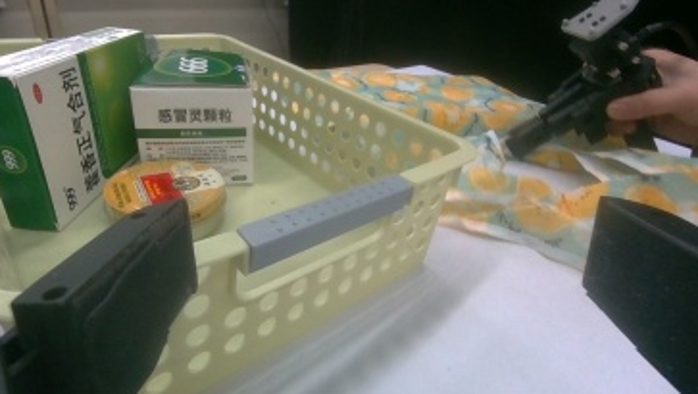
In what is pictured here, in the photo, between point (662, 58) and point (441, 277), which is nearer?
point (441, 277)

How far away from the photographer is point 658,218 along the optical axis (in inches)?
3.02

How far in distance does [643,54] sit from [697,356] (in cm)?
38.7

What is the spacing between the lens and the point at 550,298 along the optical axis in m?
0.253

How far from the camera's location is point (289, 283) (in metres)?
0.173

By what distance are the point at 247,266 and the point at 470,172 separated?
289mm

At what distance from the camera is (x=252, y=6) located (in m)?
1.679

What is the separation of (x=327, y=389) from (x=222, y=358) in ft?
0.159

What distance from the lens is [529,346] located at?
0.219 metres

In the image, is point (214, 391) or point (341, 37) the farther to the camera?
point (341, 37)

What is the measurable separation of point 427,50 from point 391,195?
1227 mm

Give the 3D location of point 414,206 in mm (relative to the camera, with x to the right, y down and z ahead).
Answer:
(33, 5, 212)

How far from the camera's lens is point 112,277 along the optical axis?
6.4 centimetres

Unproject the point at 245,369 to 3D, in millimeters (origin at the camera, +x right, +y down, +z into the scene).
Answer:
(-46, 77, 187)

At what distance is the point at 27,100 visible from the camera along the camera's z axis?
0.206 metres

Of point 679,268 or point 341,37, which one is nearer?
point 679,268

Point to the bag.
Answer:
(422,100)

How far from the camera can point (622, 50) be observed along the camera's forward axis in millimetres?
337
